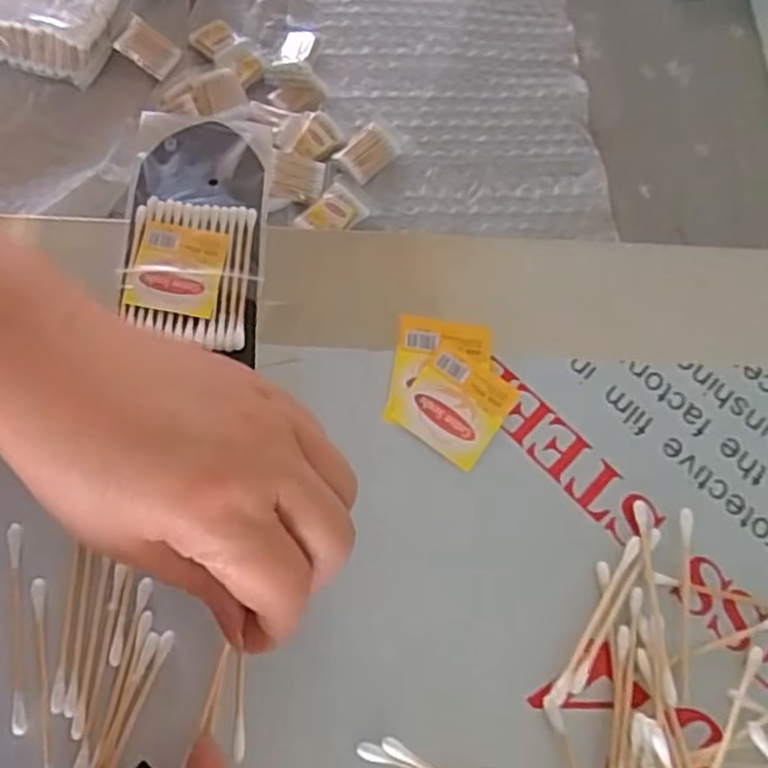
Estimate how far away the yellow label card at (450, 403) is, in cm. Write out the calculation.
Endpoints: (408, 375), (495, 435)
Actual size ≈ 4.5 cm
Size in the image = sqrt((495 - 408)^2 + (435 - 375)^2) = 106 px
Focal length ≈ 740 px
Depth = focal length * actual size / size in the image = 740 * 4.5 / 106 = 31.4 cm
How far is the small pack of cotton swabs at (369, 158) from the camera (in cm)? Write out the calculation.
Endpoints: (389, 130), (345, 174)
Actual size ≈ 7.7 cm
Size in the image = sqrt((389 - 345)^2 + (174 - 130)^2) = 62 px
Depth = focal length * actual size / size in the image = 740 * 7.7 / 62 = 91.9 cm
